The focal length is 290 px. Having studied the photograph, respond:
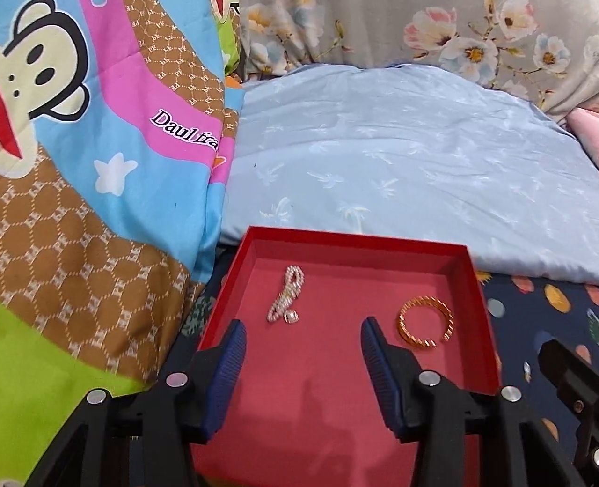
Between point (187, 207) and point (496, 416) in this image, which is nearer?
point (496, 416)

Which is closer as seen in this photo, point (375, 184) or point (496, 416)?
point (496, 416)

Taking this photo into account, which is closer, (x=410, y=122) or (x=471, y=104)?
(x=410, y=122)

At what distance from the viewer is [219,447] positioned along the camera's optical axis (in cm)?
18.4

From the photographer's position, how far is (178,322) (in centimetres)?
25.5

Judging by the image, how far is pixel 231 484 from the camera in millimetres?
161

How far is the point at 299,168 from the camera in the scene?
39.6cm

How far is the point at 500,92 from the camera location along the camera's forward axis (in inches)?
29.45

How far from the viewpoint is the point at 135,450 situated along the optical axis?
0.566ft

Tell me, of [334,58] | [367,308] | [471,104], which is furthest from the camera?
[334,58]

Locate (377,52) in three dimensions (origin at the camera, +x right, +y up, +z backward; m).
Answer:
(0.264, 0.652, -0.799)

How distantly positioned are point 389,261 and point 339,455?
20.3 centimetres

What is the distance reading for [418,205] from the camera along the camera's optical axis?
342mm

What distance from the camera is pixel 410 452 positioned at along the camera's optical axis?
174mm

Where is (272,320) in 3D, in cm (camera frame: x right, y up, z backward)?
(-2.6, -7.3, -27.0)

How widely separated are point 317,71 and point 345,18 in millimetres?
220

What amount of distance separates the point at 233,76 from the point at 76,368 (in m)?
0.788

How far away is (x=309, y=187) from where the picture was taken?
36.4 cm

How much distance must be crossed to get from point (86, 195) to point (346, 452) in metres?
0.345

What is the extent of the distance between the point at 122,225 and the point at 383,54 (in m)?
0.946

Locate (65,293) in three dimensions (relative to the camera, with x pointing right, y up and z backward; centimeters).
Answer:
(-20.4, -4.2, -18.7)

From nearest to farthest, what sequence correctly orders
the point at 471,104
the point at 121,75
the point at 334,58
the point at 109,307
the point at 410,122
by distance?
the point at 109,307
the point at 121,75
the point at 410,122
the point at 471,104
the point at 334,58

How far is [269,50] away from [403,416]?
1.067 meters
